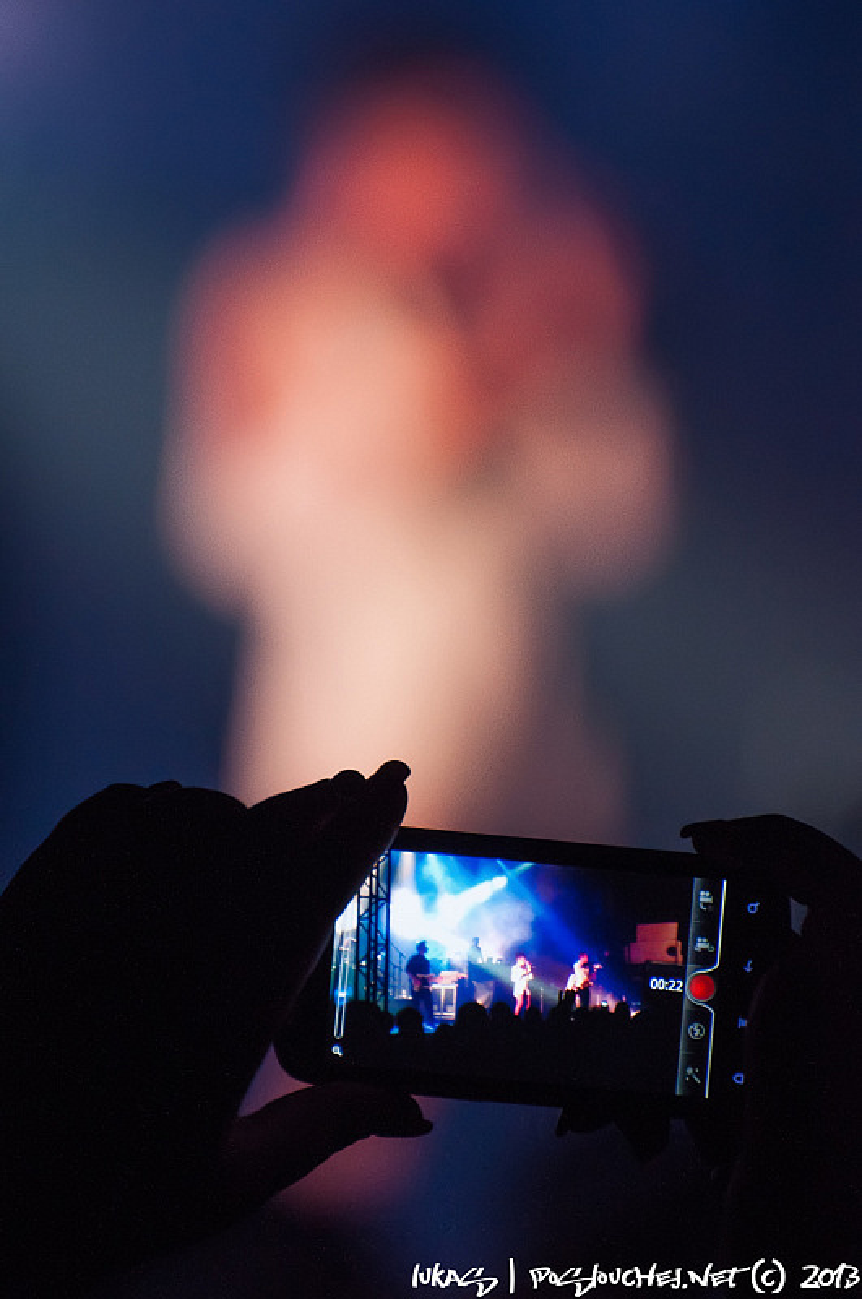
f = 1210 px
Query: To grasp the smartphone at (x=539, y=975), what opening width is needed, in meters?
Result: About 0.07m
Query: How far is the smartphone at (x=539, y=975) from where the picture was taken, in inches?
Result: About 13in
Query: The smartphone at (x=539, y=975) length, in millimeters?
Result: About 123mm
